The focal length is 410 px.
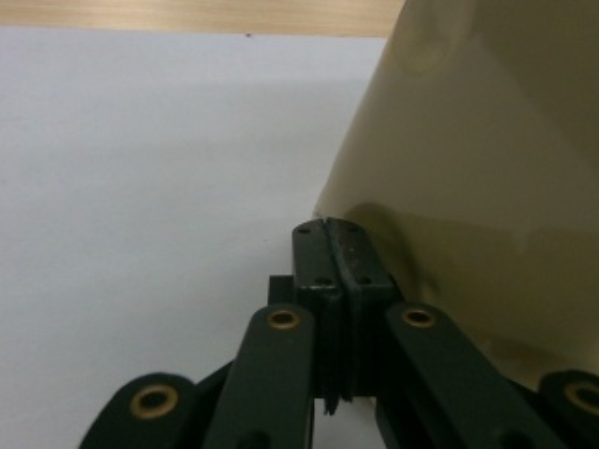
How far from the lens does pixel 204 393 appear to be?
0.198 feet

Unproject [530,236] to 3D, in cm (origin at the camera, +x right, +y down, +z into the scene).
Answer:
(4.2, 0.2, 7.5)

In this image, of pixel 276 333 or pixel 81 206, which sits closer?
pixel 276 333

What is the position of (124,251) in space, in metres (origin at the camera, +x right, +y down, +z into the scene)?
(-0.056, 0.009, 0.129)

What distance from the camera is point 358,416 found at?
96mm

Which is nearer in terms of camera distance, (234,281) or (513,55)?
(513,55)

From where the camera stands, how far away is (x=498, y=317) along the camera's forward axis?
8.5 centimetres

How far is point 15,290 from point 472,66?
12.9 centimetres

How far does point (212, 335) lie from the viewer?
12.1 centimetres

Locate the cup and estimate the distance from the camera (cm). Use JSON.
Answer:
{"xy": [530, 169], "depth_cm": 7.2}

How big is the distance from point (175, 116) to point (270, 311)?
0.12m

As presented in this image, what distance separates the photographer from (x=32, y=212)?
0.13m

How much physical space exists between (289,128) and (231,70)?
0.142 feet

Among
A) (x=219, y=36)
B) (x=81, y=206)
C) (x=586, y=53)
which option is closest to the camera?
(x=586, y=53)

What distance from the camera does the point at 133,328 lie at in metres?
0.12

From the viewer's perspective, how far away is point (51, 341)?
10.9 cm

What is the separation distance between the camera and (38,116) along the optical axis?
150mm

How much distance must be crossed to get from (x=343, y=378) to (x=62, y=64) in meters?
0.17
